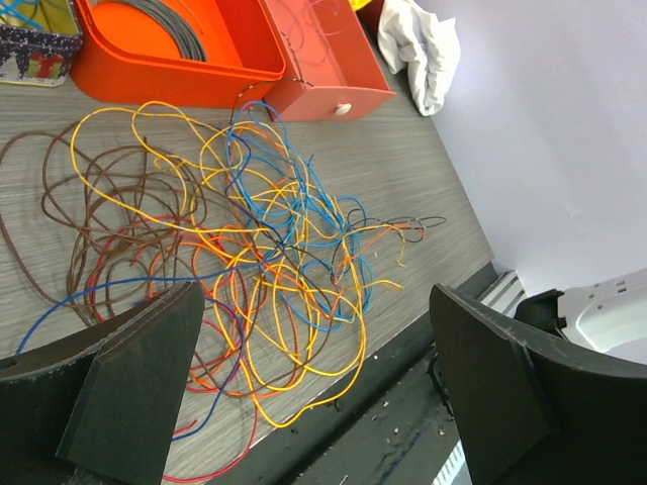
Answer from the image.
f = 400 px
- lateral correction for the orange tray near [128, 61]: Left
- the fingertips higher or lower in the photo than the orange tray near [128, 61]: Lower
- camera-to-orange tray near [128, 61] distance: 281 mm
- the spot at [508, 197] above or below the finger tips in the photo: Above
